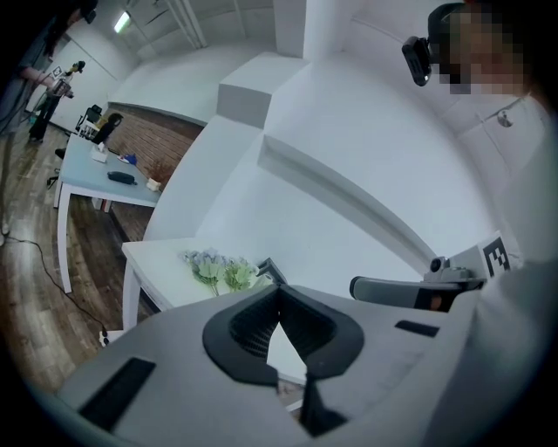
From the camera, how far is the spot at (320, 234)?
The estimated depth of the spot at (320, 234) from the camera is 81.1 centimetres.
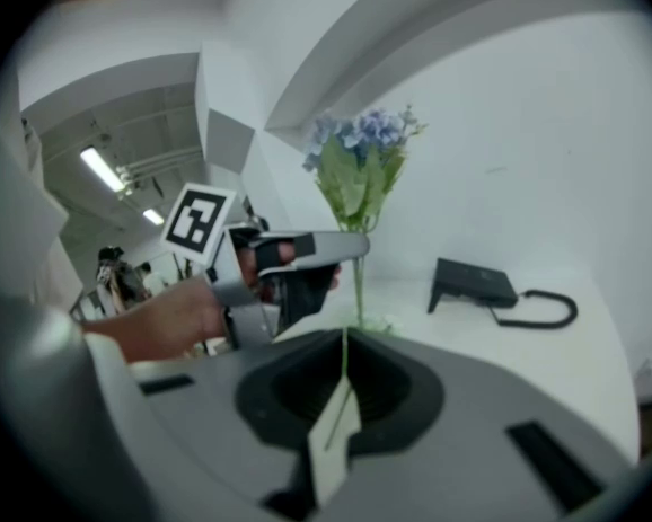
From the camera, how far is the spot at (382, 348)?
The estimated depth of the spot at (382, 348) from the camera is 7.8 centimetres.
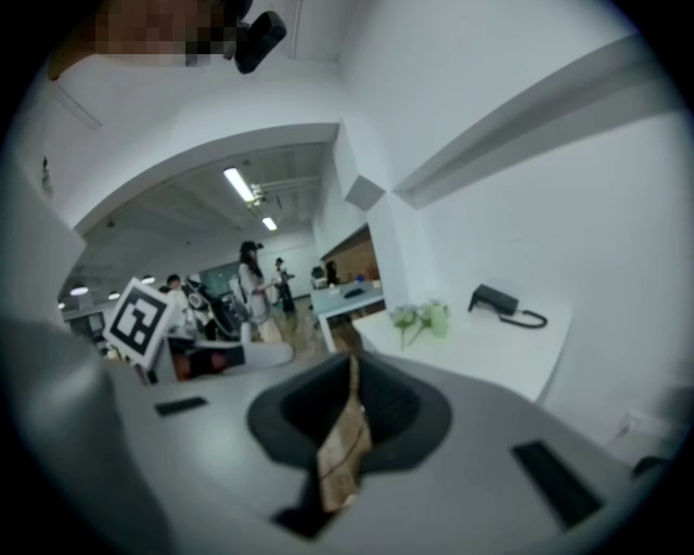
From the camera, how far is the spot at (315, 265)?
The estimated depth of the spot at (315, 265) from the camera is 553.6 centimetres.
